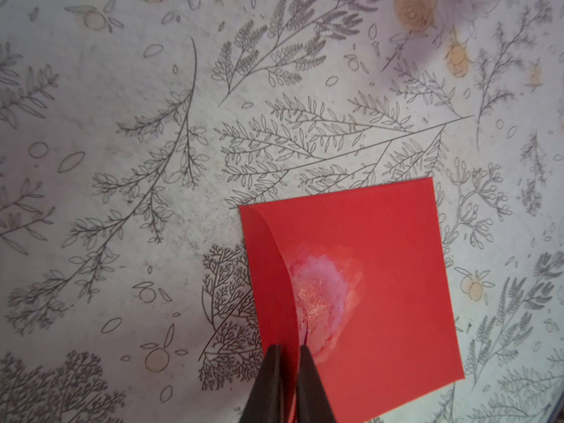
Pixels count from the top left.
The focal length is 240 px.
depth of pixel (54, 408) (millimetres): 91
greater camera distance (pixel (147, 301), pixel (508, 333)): pixel (508, 333)
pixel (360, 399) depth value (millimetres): 108
